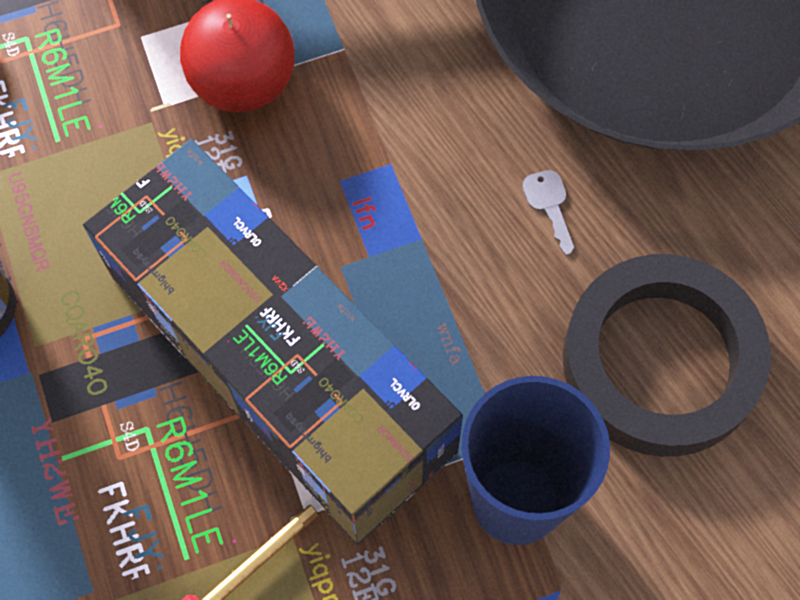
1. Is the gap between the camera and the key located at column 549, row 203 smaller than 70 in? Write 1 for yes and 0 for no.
1
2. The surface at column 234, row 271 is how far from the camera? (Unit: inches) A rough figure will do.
27 in
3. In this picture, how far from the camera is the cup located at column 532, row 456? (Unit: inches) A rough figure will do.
28 in
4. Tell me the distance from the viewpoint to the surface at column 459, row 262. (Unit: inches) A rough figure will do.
30 in
